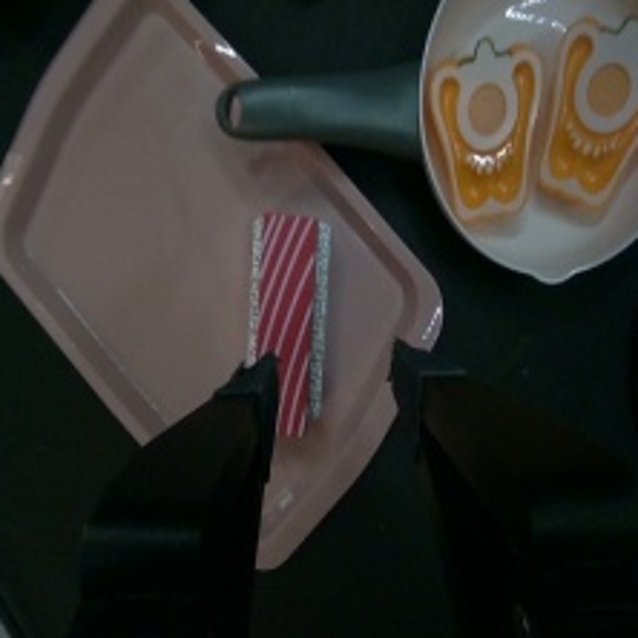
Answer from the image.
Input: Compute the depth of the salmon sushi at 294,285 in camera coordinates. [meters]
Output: About 0.214 m.
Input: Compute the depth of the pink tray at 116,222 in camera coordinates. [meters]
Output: About 0.246 m.
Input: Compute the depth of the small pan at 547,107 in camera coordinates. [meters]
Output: About 0.196 m.
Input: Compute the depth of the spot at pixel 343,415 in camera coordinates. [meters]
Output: About 0.241 m.
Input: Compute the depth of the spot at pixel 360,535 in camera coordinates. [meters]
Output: About 0.248 m.
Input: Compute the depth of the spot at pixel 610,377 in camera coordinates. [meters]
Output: About 0.222 m.
